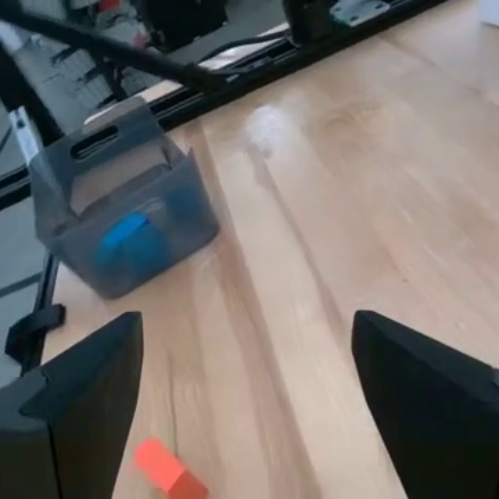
Query: Panning which way, right or left, would be a mistake if you want the small red-orange block near (160, 463) centred in the shot? Format: JSON
Result: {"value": "right"}
Query: Taking x to grow rightward, would the offset dx = x_object - x_centre for the small red-orange block near (160, 463) be negative or positive? Format: JSON
Result: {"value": "negative"}
